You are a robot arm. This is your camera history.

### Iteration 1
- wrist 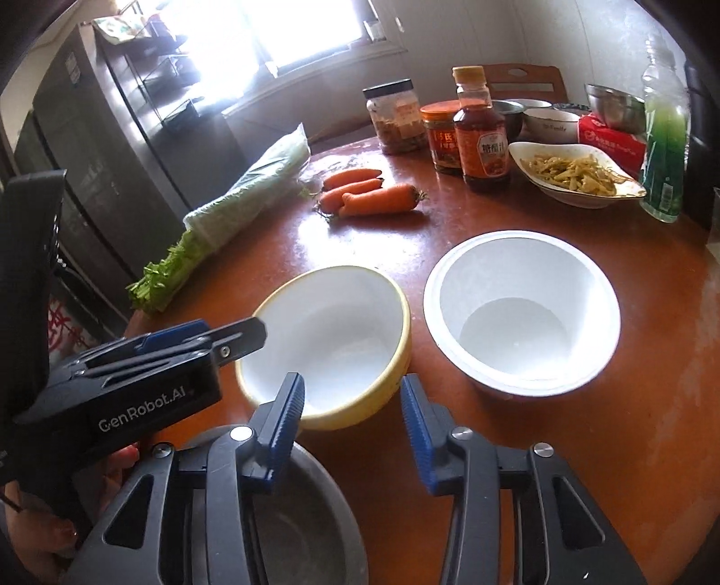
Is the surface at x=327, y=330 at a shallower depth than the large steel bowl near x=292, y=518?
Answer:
Nope

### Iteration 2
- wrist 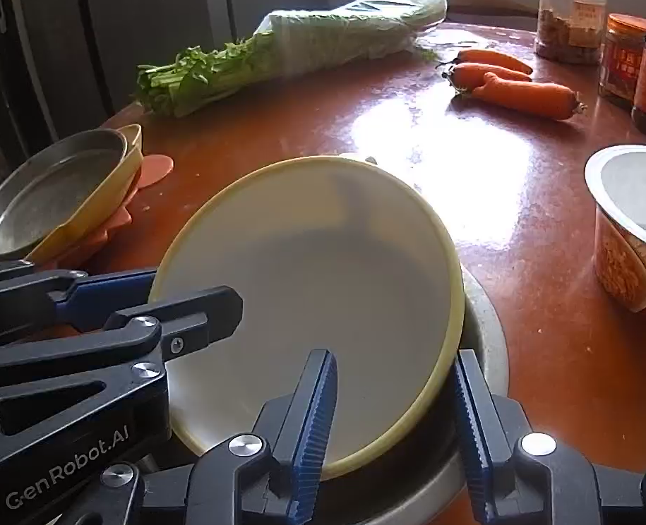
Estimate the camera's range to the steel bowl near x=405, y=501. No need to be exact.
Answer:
10 centimetres
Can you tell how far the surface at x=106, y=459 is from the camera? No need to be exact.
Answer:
7 centimetres
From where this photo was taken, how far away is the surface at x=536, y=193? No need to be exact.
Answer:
26 centimetres
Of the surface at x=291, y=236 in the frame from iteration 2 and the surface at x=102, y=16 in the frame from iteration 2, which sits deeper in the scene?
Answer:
The surface at x=102, y=16 in the frame from iteration 2
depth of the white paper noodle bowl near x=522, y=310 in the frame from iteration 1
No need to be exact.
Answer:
17 centimetres
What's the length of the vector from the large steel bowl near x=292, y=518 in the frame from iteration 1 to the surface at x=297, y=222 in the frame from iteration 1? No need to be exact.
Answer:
36 centimetres
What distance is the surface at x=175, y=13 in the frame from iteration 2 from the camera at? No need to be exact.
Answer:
89 centimetres
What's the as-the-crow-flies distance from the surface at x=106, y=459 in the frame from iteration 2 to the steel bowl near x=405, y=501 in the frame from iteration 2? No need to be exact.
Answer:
7 centimetres
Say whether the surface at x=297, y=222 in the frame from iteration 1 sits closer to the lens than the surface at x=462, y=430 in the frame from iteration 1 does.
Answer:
Nope
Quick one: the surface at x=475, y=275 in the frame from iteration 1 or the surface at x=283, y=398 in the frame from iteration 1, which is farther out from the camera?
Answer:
The surface at x=475, y=275 in the frame from iteration 1
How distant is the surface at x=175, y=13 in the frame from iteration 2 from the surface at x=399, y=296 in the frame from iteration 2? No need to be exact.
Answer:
103 centimetres
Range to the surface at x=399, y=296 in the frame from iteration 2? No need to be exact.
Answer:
15 centimetres
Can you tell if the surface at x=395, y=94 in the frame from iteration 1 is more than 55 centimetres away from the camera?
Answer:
Nope
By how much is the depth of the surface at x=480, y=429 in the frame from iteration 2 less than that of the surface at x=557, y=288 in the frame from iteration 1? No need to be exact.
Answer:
6 centimetres
